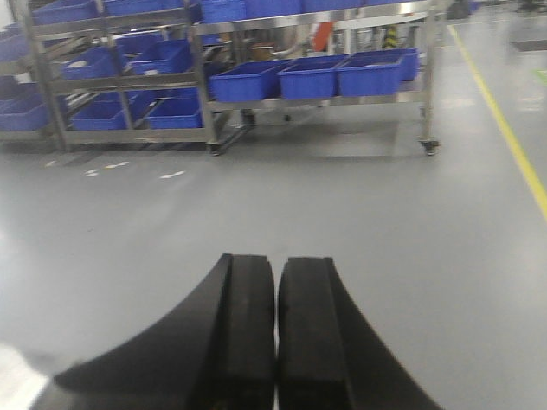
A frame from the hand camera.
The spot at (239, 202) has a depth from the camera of 232.6 centimeters.
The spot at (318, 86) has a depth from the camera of 253.4 centimeters.
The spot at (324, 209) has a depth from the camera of 214.8 centimeters.
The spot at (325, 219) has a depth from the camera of 206.6 centimeters.
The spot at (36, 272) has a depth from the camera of 191.8 centimeters.
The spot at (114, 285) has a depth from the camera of 176.9 centimeters.
